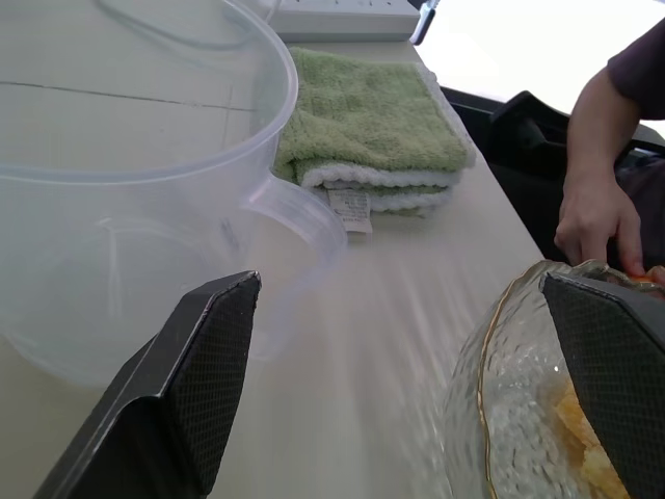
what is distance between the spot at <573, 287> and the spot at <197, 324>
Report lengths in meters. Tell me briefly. roughly 0.076 meters
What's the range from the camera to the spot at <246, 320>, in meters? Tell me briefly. Roughly 0.088 meters.
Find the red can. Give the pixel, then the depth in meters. I don't see the red can anywhere in the frame.
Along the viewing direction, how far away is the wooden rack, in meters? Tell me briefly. I can't find the wooden rack in this picture.
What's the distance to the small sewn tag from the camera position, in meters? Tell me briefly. Its depth is about 0.253 meters.
